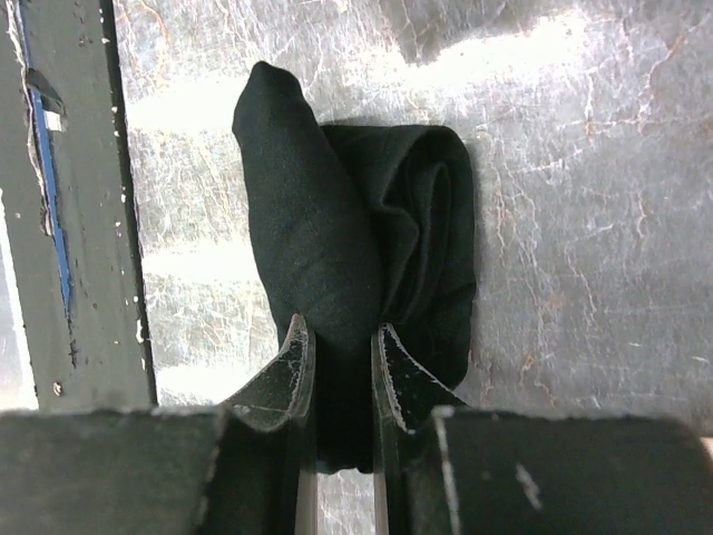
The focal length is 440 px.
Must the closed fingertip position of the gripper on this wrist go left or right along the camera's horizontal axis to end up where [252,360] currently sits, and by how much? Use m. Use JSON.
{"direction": "left", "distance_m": 0.045}

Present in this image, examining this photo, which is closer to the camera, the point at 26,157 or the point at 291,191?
the point at 291,191

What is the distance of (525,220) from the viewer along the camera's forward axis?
0.138m

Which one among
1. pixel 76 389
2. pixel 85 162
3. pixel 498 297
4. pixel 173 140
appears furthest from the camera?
pixel 76 389

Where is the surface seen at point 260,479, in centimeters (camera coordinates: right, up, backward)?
(-1.1, -2.4, -4.9)

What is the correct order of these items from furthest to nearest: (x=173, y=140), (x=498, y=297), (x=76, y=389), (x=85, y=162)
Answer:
(x=76, y=389), (x=85, y=162), (x=173, y=140), (x=498, y=297)

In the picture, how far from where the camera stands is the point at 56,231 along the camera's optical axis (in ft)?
0.819

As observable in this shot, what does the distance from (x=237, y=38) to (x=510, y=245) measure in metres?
0.135

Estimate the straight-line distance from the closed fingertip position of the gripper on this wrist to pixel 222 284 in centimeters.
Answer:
8.1

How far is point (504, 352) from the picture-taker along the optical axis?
14.8cm

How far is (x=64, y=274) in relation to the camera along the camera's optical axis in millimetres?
254

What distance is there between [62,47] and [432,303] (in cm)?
23.3

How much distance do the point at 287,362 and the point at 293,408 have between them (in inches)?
1.07

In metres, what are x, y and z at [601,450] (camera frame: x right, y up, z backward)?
(0.018, -0.013, -0.032)

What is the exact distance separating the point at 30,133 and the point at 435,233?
241 mm

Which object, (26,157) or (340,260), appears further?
(26,157)

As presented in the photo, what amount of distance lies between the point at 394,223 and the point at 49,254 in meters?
0.231

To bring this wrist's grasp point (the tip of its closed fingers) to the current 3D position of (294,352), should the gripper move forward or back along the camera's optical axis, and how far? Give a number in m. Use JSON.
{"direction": "back", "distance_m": 0.039}

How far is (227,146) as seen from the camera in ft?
0.616

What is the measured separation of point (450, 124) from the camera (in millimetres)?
143

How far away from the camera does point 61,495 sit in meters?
0.030

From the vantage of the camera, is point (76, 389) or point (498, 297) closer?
point (498, 297)

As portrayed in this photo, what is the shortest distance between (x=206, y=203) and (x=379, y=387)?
5.60 inches

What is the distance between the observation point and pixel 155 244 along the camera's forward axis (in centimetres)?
21.9

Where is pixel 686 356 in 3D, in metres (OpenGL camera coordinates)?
(0.095, -0.025, -0.124)

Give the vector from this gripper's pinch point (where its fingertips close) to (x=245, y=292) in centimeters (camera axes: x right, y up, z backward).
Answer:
(-4.7, 1.0, -4.8)

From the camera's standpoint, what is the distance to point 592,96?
0.406 feet
